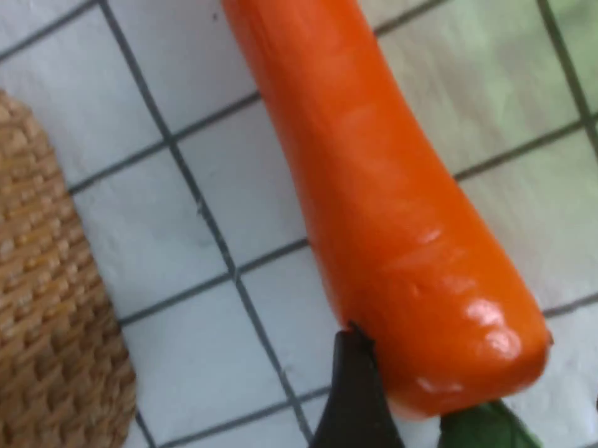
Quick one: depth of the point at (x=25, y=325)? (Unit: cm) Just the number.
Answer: 12.8
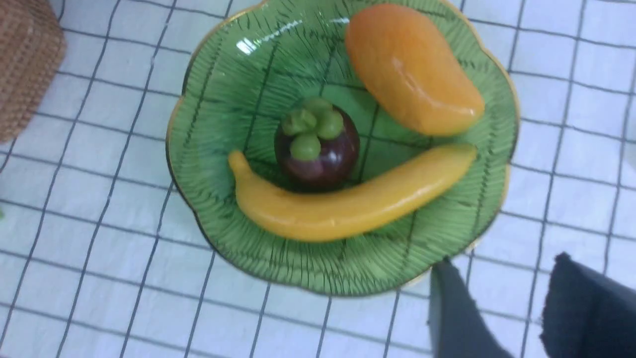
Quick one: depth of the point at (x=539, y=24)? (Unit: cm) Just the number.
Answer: 37.0
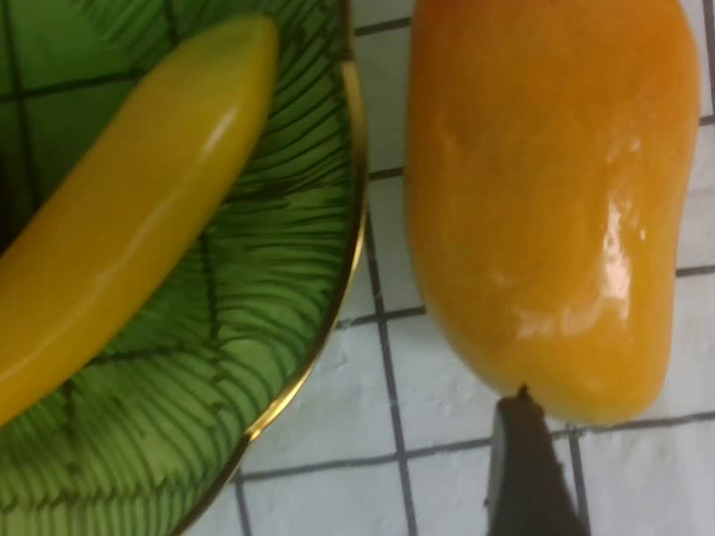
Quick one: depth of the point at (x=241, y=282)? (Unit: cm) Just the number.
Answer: 23.6
